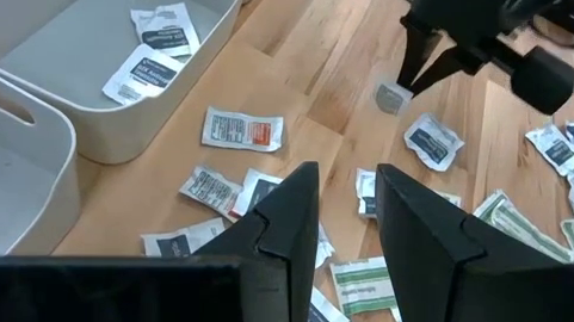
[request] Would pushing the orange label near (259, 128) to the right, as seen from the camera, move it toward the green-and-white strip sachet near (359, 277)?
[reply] Yes
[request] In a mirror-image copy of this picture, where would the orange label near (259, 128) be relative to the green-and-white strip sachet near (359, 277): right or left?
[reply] Right
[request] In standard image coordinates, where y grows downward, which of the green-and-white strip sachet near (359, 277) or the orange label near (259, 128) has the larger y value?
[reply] The green-and-white strip sachet
